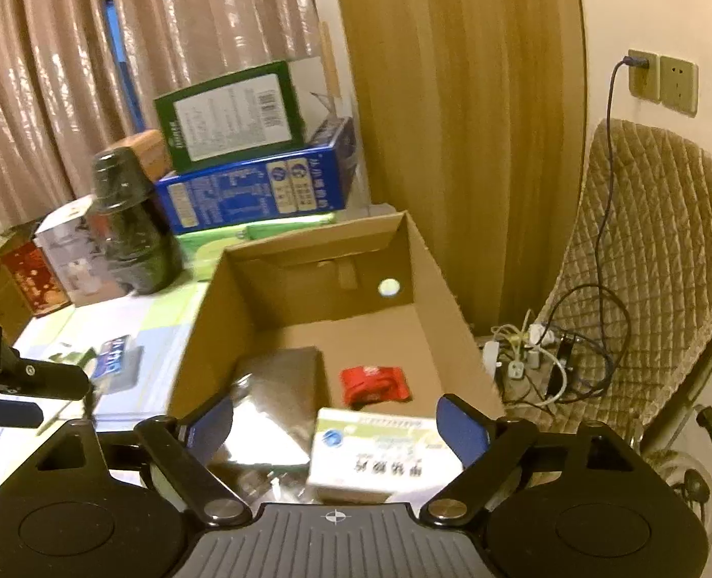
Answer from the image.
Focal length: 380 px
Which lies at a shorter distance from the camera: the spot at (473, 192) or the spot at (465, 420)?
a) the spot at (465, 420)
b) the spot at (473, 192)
a

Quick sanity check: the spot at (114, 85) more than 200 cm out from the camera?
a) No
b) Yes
a

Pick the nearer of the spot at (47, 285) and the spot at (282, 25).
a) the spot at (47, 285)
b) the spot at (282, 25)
a

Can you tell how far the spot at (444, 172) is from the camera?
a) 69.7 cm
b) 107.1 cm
a

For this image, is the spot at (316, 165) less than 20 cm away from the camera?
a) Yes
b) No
b

